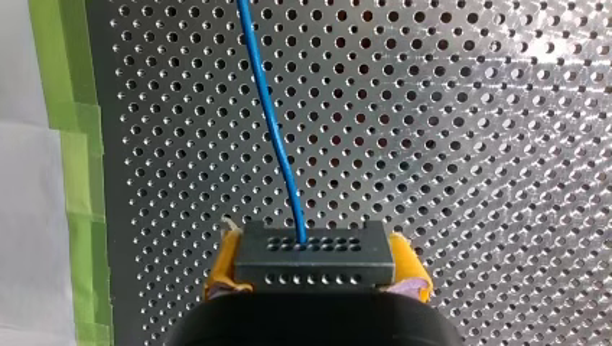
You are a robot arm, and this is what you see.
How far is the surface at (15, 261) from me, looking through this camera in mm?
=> approx. 461 millimeters
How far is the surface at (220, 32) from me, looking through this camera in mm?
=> approx. 359 millimeters
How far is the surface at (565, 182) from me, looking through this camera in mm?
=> approx. 366 millimeters
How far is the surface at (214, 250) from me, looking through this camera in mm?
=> approx. 423 millimeters
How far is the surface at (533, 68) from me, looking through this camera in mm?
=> approx. 342 millimeters
